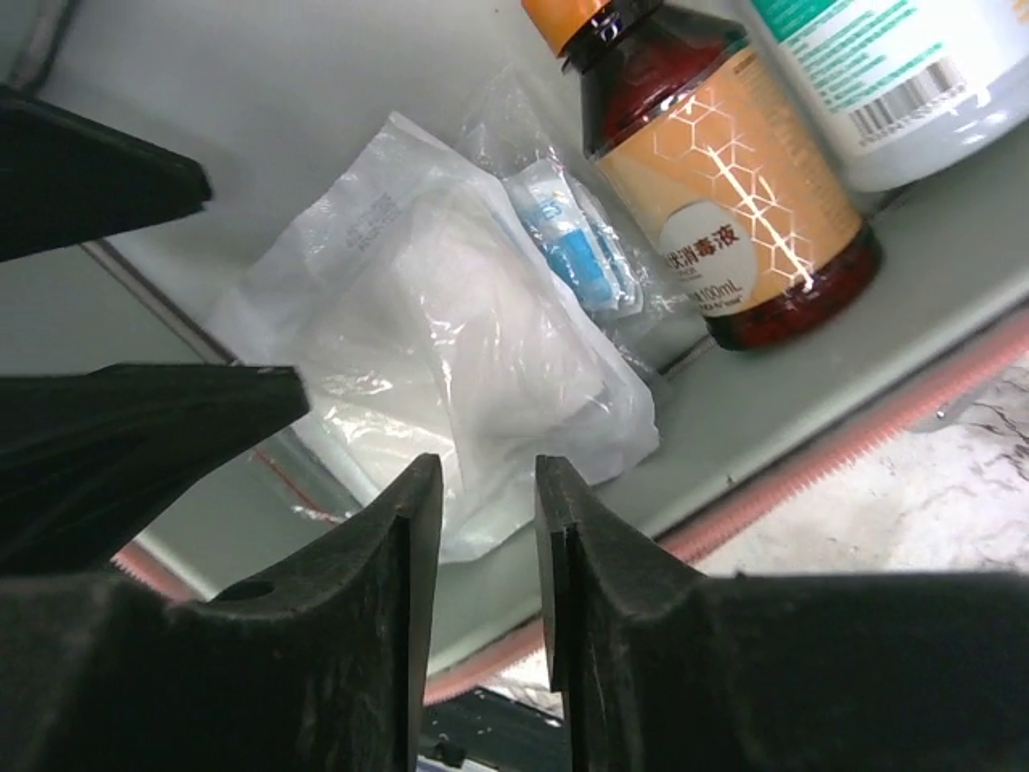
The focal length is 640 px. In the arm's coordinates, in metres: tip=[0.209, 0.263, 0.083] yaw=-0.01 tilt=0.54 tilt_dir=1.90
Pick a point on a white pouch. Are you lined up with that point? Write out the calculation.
White pouch: at (434, 336)
Where the gripper would land: (500, 441)
Error right in the picture: about -0.016 m
Error up in the picture: about 0.026 m
Picture right, in the arm's axes = (cos(yaw), sin(yaw)) = (cos(-0.01), sin(-0.01)) = (1.000, -0.010)
Picture up, in the arm's axes = (-sin(yaw), cos(yaw)) = (0.010, 1.000)
Move = error right * picture right + error up * picture up = -0.016 * (1.000, -0.010) + 0.026 * (0.010, 1.000) = (-0.016, 0.026) m
Target = tip + move = (0.209, 0.263) + (-0.016, 0.026) = (0.193, 0.289) m
Distance to move = sqrt((-0.016)^2 + 0.026^2) = 0.031 m
Lined up (within 0.02 m)? 0.031 >= 0.02, so no
